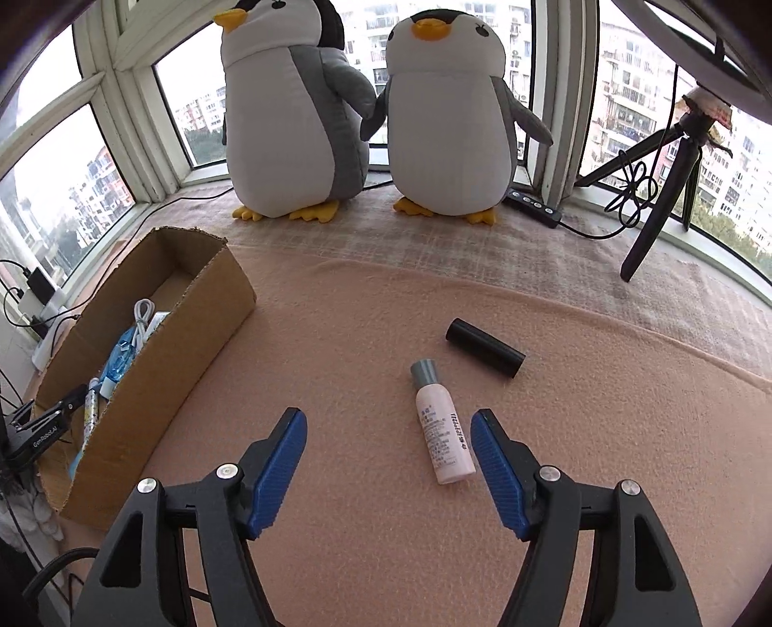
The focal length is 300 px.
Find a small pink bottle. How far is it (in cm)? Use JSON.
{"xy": [448, 449], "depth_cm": 13.9}
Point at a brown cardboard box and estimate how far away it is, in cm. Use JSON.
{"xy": [188, 273], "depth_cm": 27.1}
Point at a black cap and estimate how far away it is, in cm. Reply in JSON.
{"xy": [491, 351], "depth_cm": 17.4}
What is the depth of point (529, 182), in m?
0.290
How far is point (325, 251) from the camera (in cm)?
26.9
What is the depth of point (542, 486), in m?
0.067
